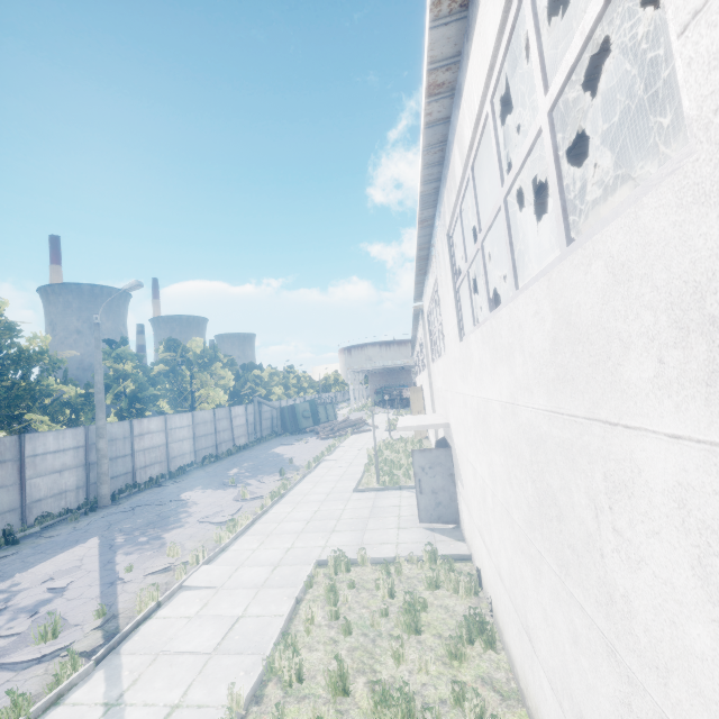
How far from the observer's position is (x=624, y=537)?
186 centimetres

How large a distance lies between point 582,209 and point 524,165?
852cm

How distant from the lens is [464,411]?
705 centimetres

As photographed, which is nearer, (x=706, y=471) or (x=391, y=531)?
(x=706, y=471)

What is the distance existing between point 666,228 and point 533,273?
51.9 feet

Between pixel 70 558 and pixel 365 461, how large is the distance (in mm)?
13590

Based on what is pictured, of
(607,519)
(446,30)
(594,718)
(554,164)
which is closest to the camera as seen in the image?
(607,519)

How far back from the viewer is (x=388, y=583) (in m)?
7.27

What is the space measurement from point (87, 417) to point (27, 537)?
10018 mm

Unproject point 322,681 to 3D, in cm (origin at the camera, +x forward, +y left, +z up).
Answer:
(533, 54, -477)

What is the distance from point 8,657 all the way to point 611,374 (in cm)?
1052

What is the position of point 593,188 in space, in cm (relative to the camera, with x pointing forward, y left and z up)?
(845, -551, 403)

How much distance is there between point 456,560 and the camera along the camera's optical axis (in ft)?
27.8

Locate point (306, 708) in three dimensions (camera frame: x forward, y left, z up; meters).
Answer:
(4.90, 0.73, -4.76)

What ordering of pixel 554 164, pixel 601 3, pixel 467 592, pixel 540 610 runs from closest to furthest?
pixel 601 3, pixel 554 164, pixel 540 610, pixel 467 592

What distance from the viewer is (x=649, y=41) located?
4.54 m

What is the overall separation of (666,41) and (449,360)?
5927 mm

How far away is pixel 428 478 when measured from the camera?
10.6 m

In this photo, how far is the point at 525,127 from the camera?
18.8 feet

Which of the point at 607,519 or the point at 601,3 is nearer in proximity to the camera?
the point at 601,3

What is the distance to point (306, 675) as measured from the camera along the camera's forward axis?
215 inches

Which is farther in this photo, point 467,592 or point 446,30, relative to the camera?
point 467,592

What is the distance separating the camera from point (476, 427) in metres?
5.86
